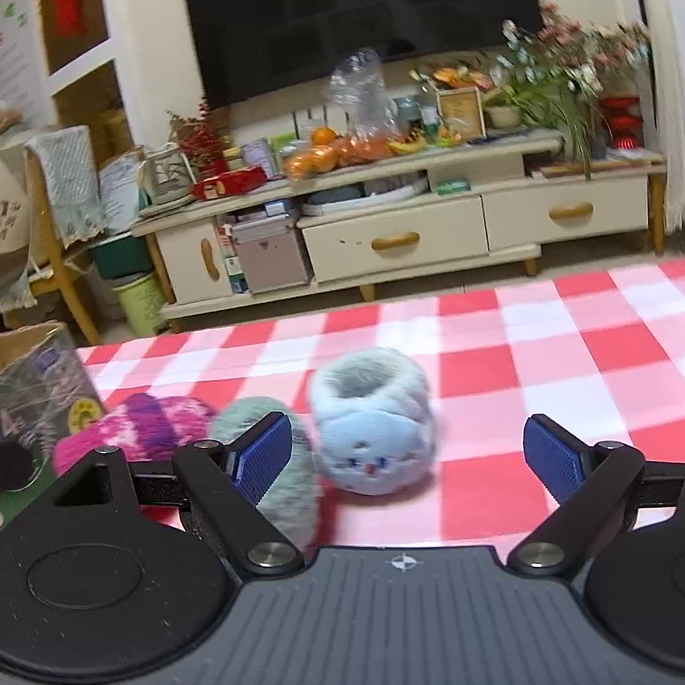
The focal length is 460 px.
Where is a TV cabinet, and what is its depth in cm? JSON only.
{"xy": [410, 226], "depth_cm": 128.8}
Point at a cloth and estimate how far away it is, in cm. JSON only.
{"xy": [620, 362], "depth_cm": 28.9}
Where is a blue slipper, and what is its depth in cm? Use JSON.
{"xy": [373, 443], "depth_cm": 20.6}
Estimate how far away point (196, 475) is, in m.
0.078
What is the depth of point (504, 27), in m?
1.217
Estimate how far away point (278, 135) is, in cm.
144.5
